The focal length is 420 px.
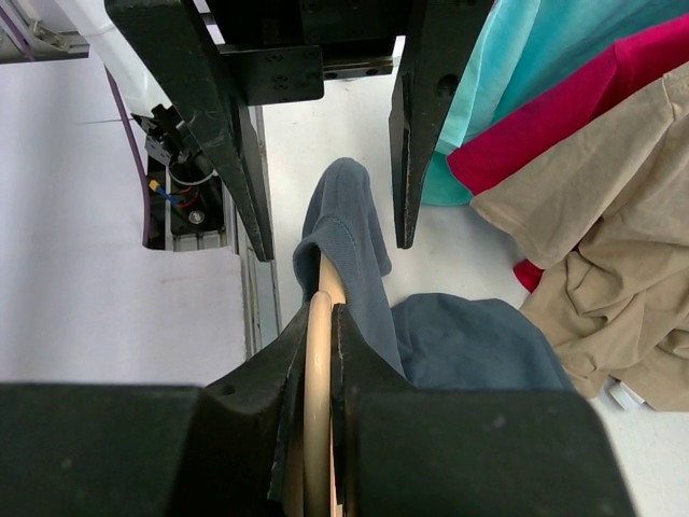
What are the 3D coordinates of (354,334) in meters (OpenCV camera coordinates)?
(0.003, 0.019, 0.114)

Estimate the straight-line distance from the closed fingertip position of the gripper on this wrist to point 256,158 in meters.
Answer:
0.089

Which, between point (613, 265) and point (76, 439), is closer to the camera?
point (76, 439)

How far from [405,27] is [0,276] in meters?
0.595

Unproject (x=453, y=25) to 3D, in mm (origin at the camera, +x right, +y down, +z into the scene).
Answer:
(35, -77, 134)

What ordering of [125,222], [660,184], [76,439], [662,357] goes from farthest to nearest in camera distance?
[125,222] > [662,357] > [660,184] > [76,439]

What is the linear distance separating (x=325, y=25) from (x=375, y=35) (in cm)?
2.1

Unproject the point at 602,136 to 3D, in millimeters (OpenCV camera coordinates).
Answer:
(194, -97, 314)

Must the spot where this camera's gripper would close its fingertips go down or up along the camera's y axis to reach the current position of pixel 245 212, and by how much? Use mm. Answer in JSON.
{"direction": "up", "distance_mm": 40}

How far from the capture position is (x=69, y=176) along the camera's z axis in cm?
58.7

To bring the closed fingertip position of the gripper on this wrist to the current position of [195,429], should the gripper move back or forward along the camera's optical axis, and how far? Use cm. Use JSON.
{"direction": "back", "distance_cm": 10.9}

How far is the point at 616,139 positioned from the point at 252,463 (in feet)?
1.155

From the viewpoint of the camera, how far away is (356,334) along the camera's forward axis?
11.4 centimetres

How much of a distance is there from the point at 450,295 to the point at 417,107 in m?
0.387

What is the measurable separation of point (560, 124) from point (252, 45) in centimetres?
28.0

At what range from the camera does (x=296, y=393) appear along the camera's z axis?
0.097 meters

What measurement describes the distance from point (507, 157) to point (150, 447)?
0.416m

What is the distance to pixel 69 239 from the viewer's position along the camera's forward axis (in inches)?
21.59

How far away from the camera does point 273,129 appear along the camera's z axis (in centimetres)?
62.9

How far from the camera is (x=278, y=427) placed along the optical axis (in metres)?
0.072

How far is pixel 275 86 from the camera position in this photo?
19.1 centimetres

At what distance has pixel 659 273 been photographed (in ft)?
1.540

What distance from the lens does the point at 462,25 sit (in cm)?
13.4

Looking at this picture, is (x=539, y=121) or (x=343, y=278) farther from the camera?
(x=539, y=121)

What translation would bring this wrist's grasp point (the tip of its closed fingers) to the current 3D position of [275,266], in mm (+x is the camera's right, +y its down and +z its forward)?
(-83, -14, 392)

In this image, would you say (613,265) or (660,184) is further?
(613,265)

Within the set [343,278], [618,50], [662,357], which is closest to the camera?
[343,278]
